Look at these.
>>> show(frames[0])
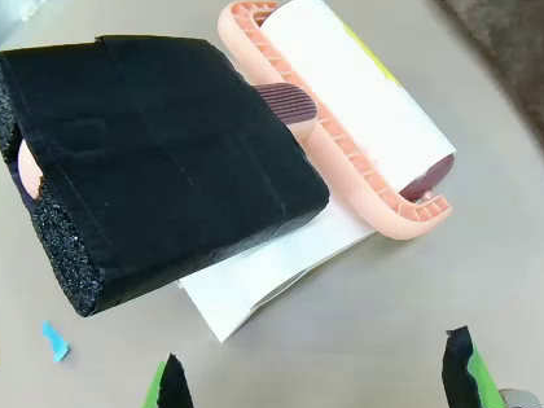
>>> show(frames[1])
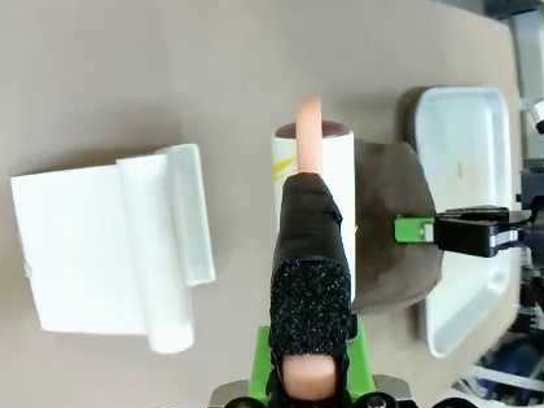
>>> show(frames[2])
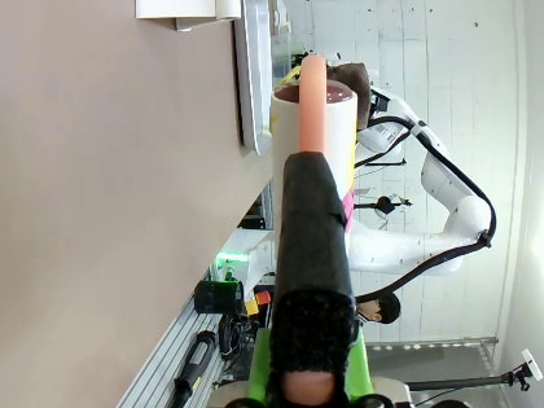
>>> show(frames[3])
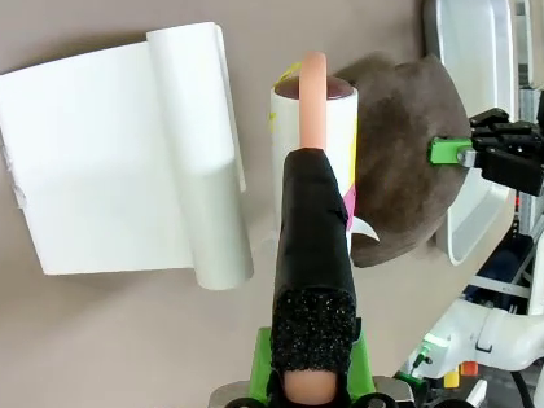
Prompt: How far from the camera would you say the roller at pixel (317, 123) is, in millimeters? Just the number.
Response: 182

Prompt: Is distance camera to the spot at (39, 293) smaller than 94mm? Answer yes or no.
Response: No

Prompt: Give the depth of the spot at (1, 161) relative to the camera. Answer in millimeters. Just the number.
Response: 200

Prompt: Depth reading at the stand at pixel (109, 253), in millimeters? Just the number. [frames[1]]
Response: 258

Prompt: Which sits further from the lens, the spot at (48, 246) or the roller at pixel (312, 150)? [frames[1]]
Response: spot at (48, 246)

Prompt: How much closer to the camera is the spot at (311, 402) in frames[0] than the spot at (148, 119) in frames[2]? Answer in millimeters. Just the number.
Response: 241

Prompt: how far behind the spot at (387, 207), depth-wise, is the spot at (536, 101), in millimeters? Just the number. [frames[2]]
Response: 461

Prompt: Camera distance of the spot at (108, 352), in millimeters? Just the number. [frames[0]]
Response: 256

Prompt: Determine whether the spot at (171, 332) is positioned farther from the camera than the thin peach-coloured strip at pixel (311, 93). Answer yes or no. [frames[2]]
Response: Yes

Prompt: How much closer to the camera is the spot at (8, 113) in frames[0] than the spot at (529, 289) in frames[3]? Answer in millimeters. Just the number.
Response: 1804

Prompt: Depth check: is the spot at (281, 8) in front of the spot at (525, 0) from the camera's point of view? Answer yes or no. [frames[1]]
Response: Yes

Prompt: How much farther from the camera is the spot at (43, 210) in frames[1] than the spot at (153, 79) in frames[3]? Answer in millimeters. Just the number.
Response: 84

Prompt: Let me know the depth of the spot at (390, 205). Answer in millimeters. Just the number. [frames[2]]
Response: 2758

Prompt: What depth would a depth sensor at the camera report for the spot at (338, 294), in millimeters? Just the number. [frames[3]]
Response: 106

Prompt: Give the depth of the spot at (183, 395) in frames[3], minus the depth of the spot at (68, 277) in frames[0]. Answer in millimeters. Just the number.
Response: 207

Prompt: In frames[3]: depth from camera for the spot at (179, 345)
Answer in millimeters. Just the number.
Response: 301

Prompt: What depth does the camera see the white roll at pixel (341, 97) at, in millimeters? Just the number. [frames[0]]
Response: 194

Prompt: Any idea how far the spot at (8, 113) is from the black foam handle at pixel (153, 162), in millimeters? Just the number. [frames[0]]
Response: 42

